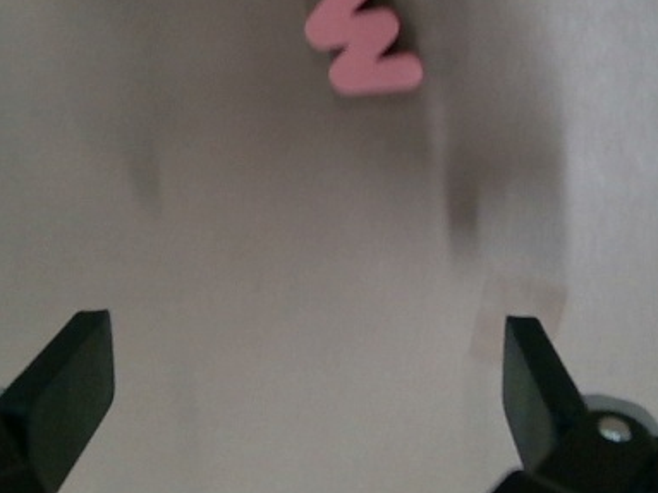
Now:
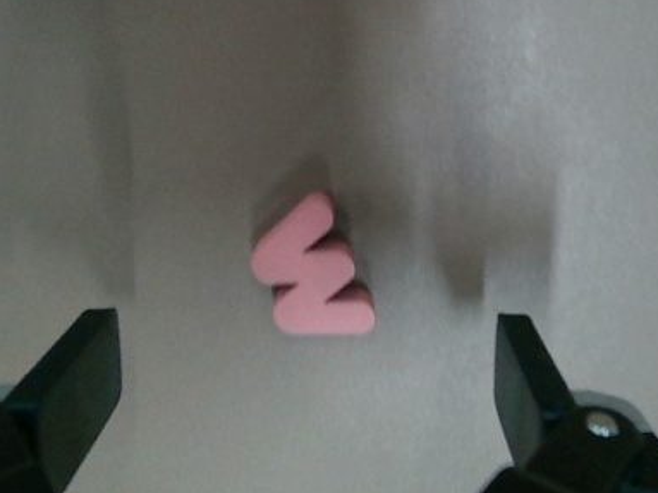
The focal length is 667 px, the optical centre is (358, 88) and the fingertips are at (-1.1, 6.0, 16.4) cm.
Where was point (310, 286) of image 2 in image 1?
[360, 46]
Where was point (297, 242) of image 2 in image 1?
[345, 5]
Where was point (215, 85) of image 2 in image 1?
out of view
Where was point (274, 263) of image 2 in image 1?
[325, 28]
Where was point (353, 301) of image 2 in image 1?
[400, 55]
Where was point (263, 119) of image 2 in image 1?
out of view
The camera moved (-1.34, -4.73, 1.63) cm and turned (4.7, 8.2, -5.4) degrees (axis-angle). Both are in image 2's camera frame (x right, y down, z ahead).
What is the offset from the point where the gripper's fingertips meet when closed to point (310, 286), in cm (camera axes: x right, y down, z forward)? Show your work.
Same point in image 1: (360, 46)
Lens distortion: small
With the camera's turn undone = (360, 46) rotated by (-4.7, -8.2, 5.4) degrees = (266, 96)
Shift in y = 96 - 286 = -190 px
Pixels from centre = 96 - 88 = 8 px
Depth = (focal length * move down - pixels from centre * move ahead) / shift = (667 * (-4.73) - 8 * 1.63) / (-190) = (-3154.91 - 13.04) / (-190) = -3167.95 / (-190) = 16.7 cm
Right of the camera = (x - centre x) * depth / focal length = (310 - 358) * 16.7 / 667 = -1.2 cm
Down from the camera = (y - centre y) * depth / focal length = (286 - 88) * 16.7 / 667 = 5.0 cm
Offset = (right, down, depth) - fingertips = (-1.2, 5.0, 16.7) - (-1.1, 6.0, 16.4) = (-0.1, -1.0, 0.3) cm
Would the fingertips close on that exact spot? maybe
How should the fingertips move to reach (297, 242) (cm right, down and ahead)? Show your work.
Same point in image 1: (345, 5)
Lens distortion: small
With the camera's turn undone = (345, 5) rotated by (-4.7, -8.2, 5.4) degrees = (254, 54)
Shift in y = 54 - 242 = -188 px
Pixels from centre = 54 - 88 = -34 px
Depth = (focal length * move down - pixels from centre * move ahead) / shift = (667 * (-4.73) - (-34) * 1.63) / (-188) = (-3154.91 - (-55.42)) / (-188) = -3099.49 / (-188) = 16.5 cm
Right of the camera = (x - centre x) * depth / focal length = (297 - 358) * 16.5 / 667 = -1.5 cm
Down from the camera = (y - centre y) * depth / focal length = (242 - 88) * 16.5 / 667 = 3.8 cm
Offset = (right, down, depth) - fingertips = (-1.5, 3.8, 16.5) - (-1.1, 6.0, 16.4) = (-0.4, -2.2, 0.1) cm
Would the fingertips close on that exact spot? no
